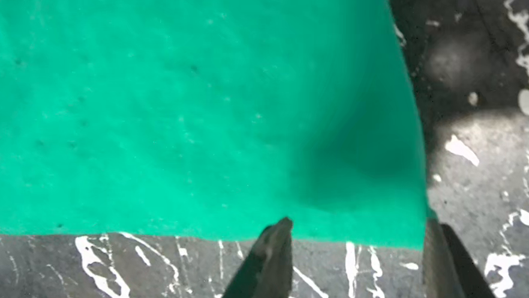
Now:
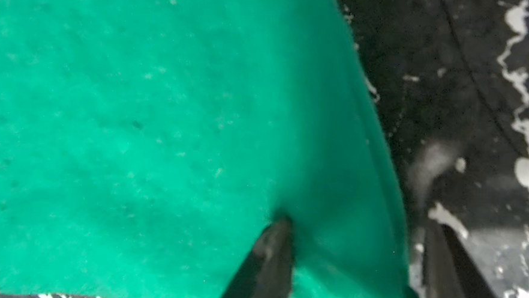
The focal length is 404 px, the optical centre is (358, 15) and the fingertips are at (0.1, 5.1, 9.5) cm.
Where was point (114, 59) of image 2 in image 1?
[184, 4]
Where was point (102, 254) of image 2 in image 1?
[158, 186]
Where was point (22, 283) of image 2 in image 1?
[83, 217]
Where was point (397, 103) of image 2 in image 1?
[420, 45]
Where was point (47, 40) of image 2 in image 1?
out of view
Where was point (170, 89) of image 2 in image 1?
[226, 34]
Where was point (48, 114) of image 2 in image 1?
[123, 54]
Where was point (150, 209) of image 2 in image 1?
[195, 152]
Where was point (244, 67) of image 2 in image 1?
[291, 12]
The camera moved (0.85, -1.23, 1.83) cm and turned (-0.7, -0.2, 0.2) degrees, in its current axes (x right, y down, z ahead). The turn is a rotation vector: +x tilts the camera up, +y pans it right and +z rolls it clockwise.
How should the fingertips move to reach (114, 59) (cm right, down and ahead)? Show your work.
In image 1: (184, 4)
Lens distortion: small
Corrected for the turn = (184, 4) rotated by (0.7, 0.2, -0.2) degrees = (186, 0)
Disparity in x = 186 - 114 = 72 px
Pixels from centre = 186 - 358 = -172 px
Depth = (focal length × move right - pixels from centre × move ahead) / disparity = (404 × 0.85 - (-172) × 1.83) / 72 = (343.4 - (-314.76)) / 72 = 658.16 / 72 = 9.1 cm
Right of the camera = (x - centre x) × depth / focal length = (114 - 358) × 9.1 / 404 = -5.5 cm
Down from the camera = (y - centre y) × depth / focal length = (59 - 15) × 9.1 / 404 = 1.0 cm
From the fingertips = (right, down, depth) - fingertips = (-5.5, 1.0, 9.1) - (0.1, 5.1, 9.5) = (-5.6, -4.1, -0.4) cm
Between the fingers? no
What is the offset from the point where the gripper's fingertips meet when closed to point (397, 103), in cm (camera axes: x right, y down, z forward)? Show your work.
In image 1: (420, 45)
Lens distortion: small
Corrected for the turn = (420, 45) rotated by (0.7, 0.2, -0.2) degrees = (421, 40)
Disparity in y = 40 - 103 = -63 px
Pixels from centre = 40 - 15 = 25 px
Depth = (focal length × move down - pixels from centre × move ahead) / disparity = (404 × (-1.23) - 25 × 1.83) / (-63) = (-496.92 - 45.75) / (-63) = -542.67 / (-63) = 8.6 cm
Right of the camera ≈ 0.8 cm
Down from the camera ≈ 1.7 cm
From the fingertips = (right, down, depth) - fingertips = (0.8, 1.7, 8.6) - (0.1, 5.1, 9.5) = (0.7, -3.4, -0.9) cm
Between the fingers? no
